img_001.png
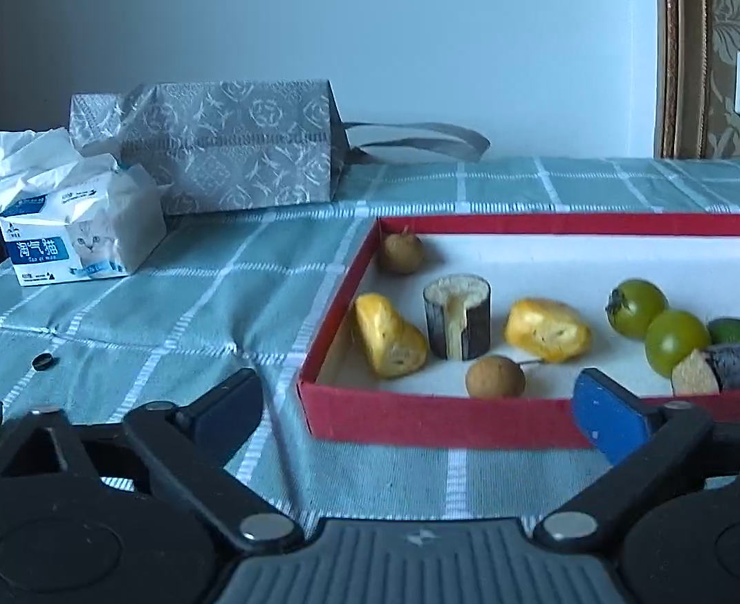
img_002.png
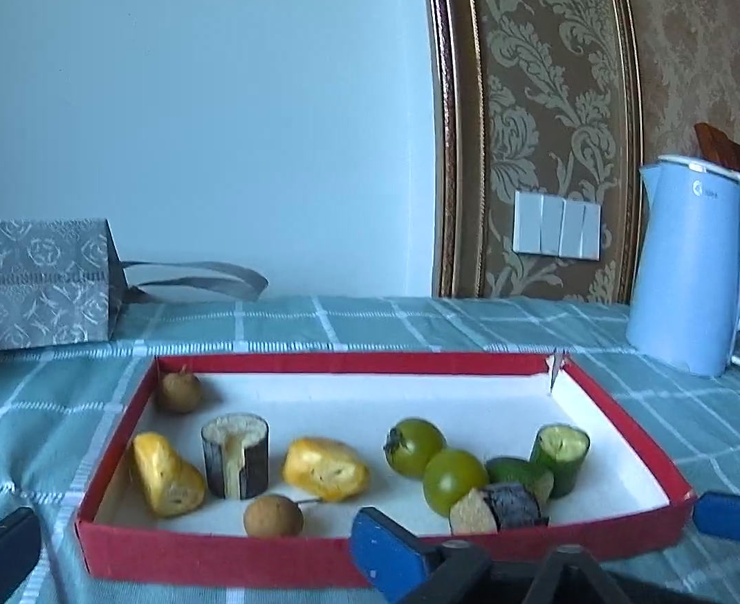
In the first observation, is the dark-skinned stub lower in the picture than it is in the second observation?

no

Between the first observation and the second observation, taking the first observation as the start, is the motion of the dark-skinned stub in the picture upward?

no

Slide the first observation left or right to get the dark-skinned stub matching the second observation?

left

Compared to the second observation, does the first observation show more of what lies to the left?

yes

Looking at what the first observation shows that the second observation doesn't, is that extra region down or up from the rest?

down

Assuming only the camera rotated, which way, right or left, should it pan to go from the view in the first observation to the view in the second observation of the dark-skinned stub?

right

